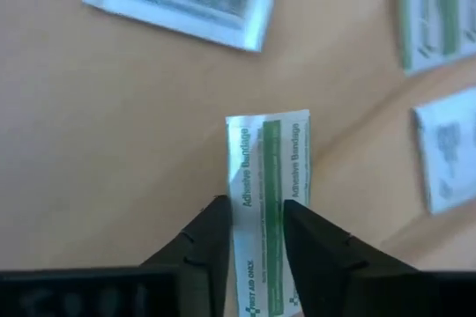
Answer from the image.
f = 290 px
In the end effector's frame, what displacement reaches the green strip located at 271,127? Roughly is fine.
Answer: right: 0 centimetres, up: 3 centimetres, forward: 0 centimetres
How far is the packet located at 465,121 from the end of the gripper fingers? Roughly is fine.
Answer: approximately 9 centimetres
